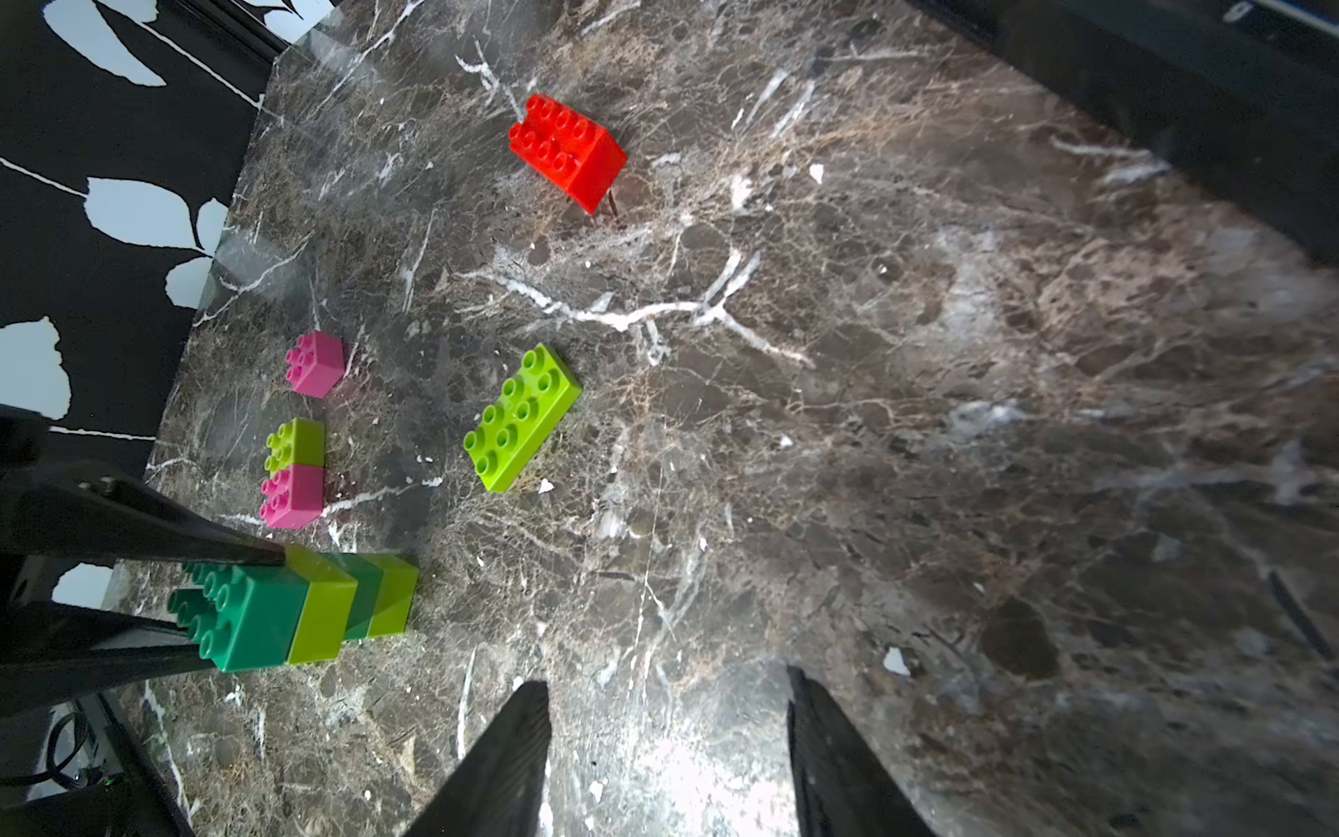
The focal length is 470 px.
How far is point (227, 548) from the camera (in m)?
0.185
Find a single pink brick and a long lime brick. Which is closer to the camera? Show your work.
Single pink brick: at (315, 364), depth ≈ 32.5 cm
Long lime brick: at (521, 416), depth ≈ 21.8 cm
Comparison: 21.8 < 32.5
Closer: long lime brick
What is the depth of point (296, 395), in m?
0.374
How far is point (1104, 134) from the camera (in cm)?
13.3
